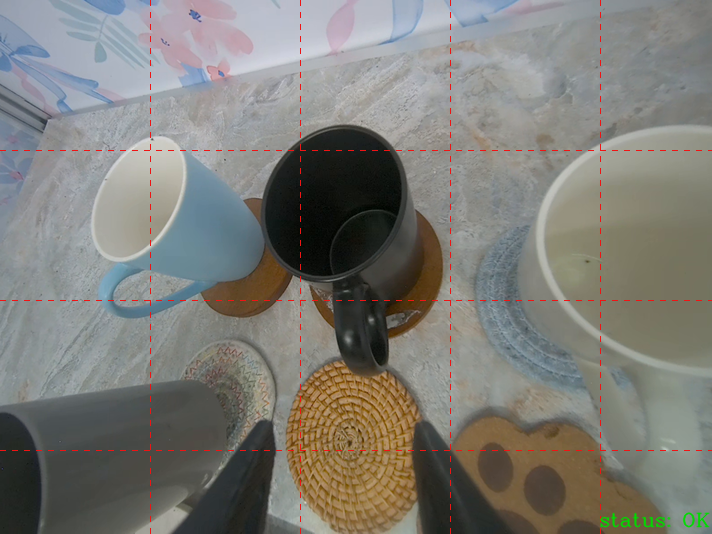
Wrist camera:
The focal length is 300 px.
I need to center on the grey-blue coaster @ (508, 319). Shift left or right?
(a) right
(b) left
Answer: (a)
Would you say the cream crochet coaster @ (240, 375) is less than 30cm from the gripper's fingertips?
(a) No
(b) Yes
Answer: (b)
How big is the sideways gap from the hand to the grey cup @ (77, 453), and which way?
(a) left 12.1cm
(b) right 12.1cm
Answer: (a)
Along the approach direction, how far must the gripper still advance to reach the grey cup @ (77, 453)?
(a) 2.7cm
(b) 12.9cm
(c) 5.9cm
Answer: (a)
